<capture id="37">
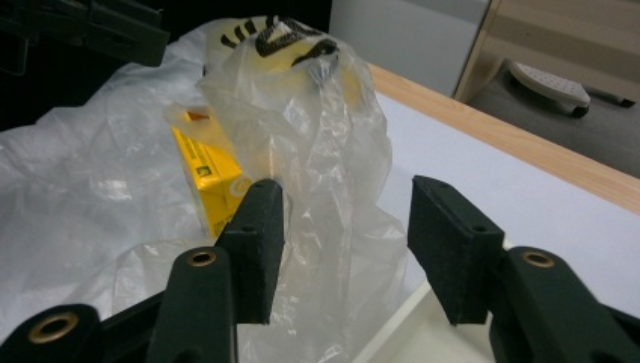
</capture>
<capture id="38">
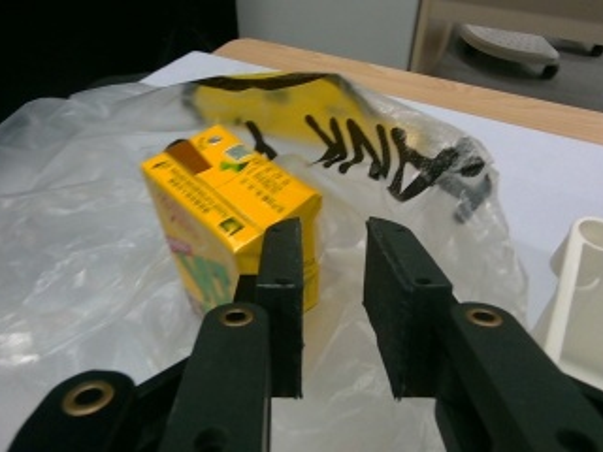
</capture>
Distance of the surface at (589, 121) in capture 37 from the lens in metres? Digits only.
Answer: 1.52
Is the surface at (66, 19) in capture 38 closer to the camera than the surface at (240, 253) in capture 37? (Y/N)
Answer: N.
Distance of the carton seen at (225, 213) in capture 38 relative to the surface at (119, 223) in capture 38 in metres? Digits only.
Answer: 0.17
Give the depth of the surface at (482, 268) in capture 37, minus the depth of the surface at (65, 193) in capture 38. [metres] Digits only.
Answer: -0.22
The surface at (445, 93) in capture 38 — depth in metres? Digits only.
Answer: 0.44
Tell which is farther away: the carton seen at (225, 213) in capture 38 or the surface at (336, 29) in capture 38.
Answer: surface at (336, 29) in capture 38
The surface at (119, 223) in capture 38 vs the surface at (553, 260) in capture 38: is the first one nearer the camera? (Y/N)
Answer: N.
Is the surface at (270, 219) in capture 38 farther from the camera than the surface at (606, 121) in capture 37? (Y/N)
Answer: N.
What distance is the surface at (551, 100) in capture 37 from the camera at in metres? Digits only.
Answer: 1.63
